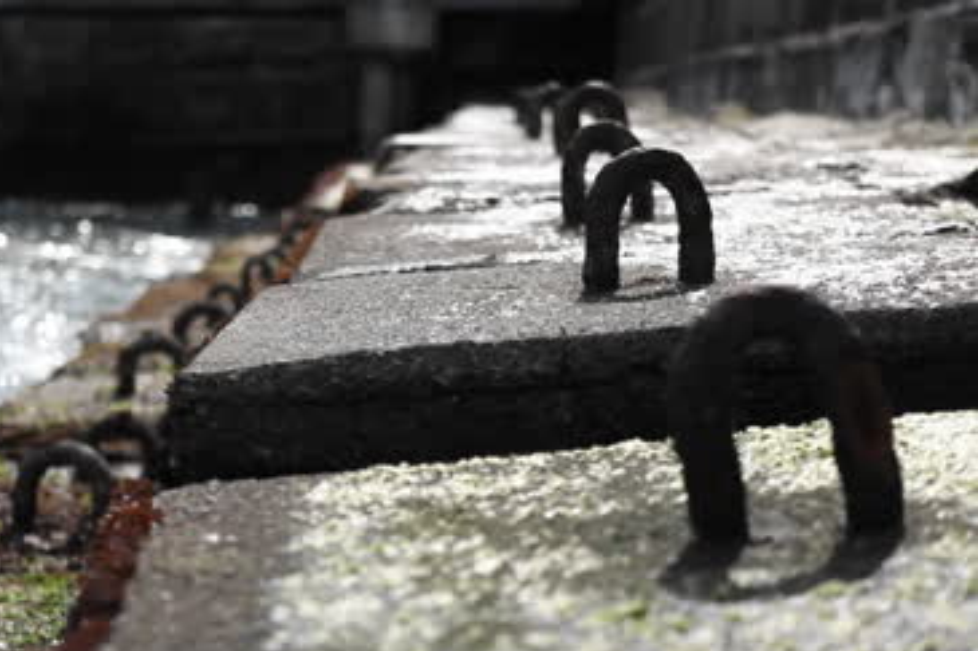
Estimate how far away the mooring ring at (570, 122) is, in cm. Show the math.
Opposite edges: (552, 133), (625, 102)
Physical span ≈ 19.8 cm
Span in the image = √((625 - 552)² + (133 - 102)²) = 79 px
Focal length ≈ 1700 px
Depth = focal length × physical span / span in the image = 1700 × 19.8 / 79 = 426.1 cm
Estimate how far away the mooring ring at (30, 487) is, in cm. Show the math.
Opposite edges: (13, 487), (114, 487)
Physical span ≈ 23.8 cm
Span in the image = 114 - 13 = 101 px
Depth = focal length × physical span / span in the image = 1700 × 23.8 / 101 = 400.6 cm
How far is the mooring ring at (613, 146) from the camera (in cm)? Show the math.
Opposite edges: (581, 126), (580, 226)
Physical span ≈ 17.3 cm
Span in the image = √((581 - 580)² + (226 - 126)²) = 100 px
Depth = focal length × physical span / span in the image = 1700 × 17.3 / 100 = 294.1 cm
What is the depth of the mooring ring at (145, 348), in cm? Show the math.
Opposite edges: (113, 393), (186, 351)
Physical span ≈ 28.9 cm
Span in the image = √((186 - 113)² + (393 - 351)²) = 84 px
Depth = focal length × physical span / span in the image = 1700 × 28.9 / 84 = 584.9 cm
